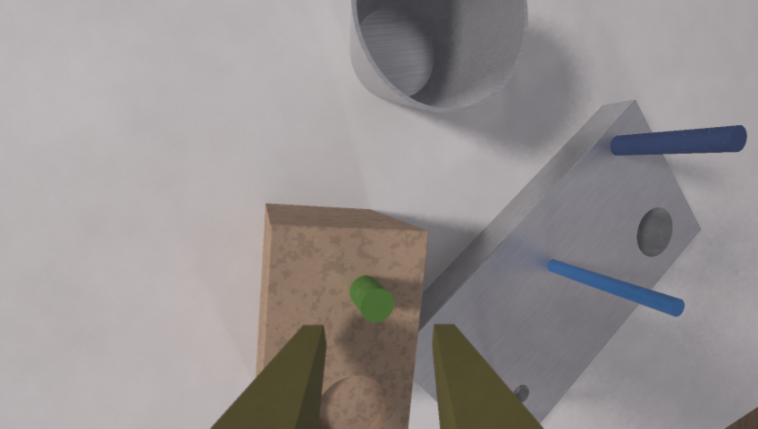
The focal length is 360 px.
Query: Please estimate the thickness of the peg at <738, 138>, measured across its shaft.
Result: Roughly 0.011 m.
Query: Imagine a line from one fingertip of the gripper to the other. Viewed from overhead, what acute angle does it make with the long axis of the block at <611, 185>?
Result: Roughly 41°.
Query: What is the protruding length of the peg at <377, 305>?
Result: Roughly 0.014 m.
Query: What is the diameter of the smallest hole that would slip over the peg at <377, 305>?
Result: Roughly 0.010 m.
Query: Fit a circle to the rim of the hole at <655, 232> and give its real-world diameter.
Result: Roughly 0.031 m.
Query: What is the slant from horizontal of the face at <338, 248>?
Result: Roughly 0°.
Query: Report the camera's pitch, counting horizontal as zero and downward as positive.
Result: Roughly 70°.
